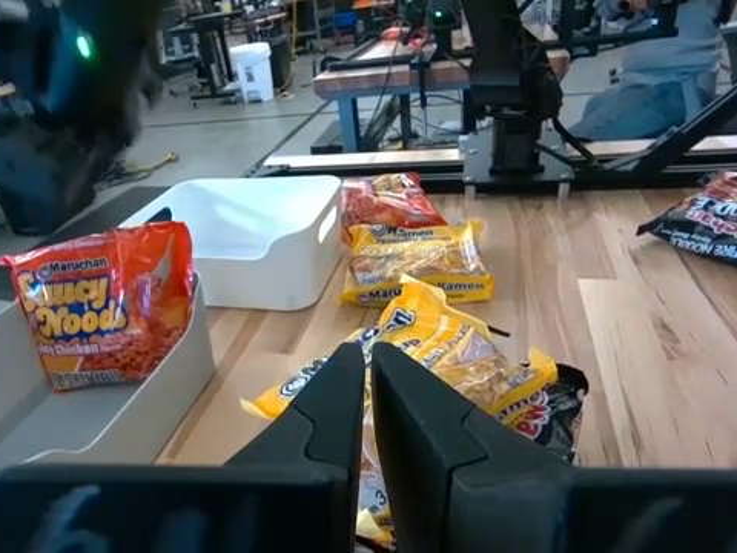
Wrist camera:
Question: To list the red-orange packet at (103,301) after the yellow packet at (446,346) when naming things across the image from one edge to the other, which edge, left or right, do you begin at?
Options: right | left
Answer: right

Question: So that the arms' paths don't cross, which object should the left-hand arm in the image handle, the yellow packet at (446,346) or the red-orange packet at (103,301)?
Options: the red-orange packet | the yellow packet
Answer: the red-orange packet

